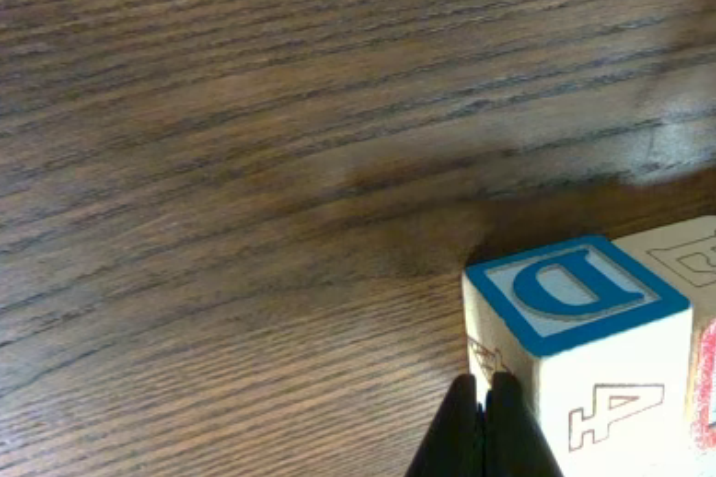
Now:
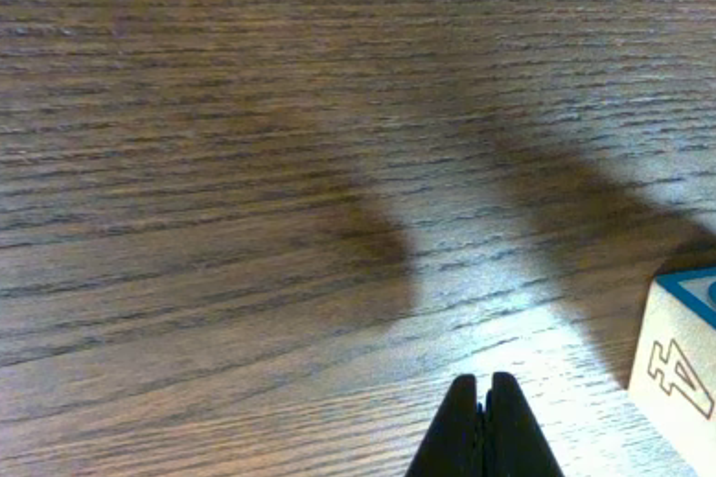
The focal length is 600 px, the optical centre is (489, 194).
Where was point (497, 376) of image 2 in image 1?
on the gripper
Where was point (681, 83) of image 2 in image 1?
out of view
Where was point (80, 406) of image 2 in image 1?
out of view
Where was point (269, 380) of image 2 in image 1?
out of view
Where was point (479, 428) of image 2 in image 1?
on the gripper
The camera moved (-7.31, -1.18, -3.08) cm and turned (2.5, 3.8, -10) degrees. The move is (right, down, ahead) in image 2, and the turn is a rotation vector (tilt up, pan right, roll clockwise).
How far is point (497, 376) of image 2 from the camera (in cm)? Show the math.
Same point in image 1: it moves with the camera, so can't triangulate
Depth by eye ≈ 9.2 cm
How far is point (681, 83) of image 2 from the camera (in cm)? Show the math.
Same point in image 1: out of view, so can't triangulate
Depth by eye ≈ 11.0 cm
